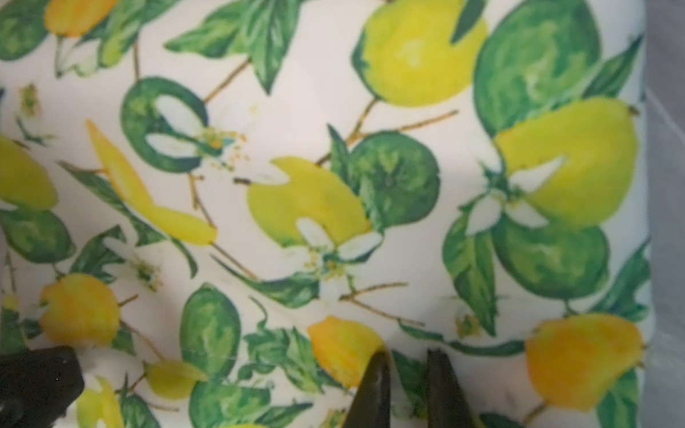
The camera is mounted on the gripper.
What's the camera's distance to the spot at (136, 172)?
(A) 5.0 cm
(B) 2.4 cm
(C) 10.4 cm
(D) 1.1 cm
C
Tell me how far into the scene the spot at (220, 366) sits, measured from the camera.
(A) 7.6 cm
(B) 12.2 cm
B
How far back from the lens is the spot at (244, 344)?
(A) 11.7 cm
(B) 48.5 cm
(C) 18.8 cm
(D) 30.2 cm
A
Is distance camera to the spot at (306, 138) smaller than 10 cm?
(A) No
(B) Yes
B
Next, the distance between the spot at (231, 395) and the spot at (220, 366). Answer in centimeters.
0.9 cm
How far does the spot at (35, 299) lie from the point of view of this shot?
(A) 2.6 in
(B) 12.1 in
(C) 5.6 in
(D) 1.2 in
C
